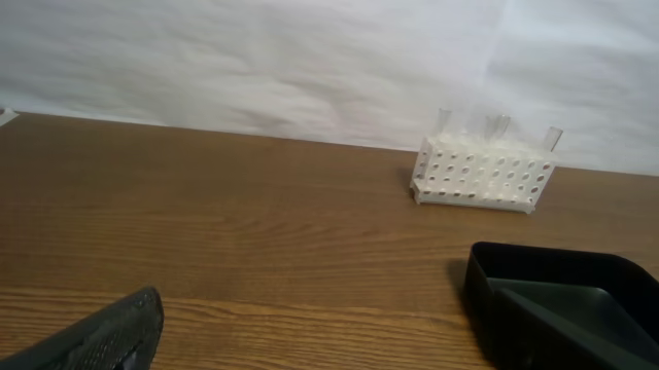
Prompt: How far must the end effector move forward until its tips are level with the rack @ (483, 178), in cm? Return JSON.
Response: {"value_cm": 36.2}

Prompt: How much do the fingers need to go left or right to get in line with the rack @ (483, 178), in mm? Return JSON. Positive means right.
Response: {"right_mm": 217}

